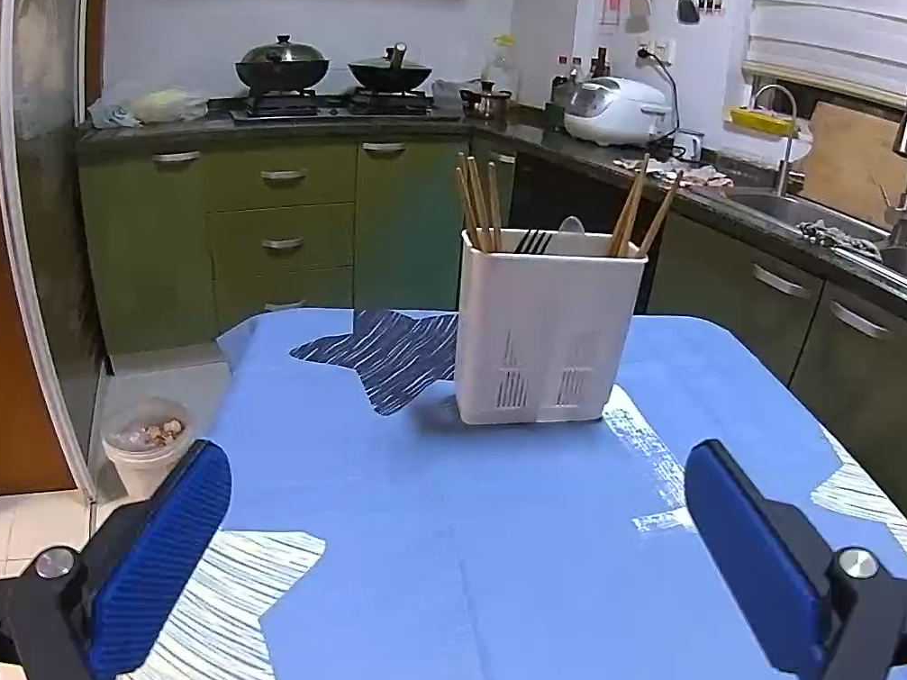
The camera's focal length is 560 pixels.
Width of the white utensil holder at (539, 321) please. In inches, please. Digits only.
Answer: 5.5
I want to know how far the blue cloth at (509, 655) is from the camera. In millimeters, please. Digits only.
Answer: 265
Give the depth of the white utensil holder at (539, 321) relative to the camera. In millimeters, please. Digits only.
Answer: 429
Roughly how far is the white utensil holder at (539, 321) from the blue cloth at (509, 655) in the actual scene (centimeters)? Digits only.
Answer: 24.8
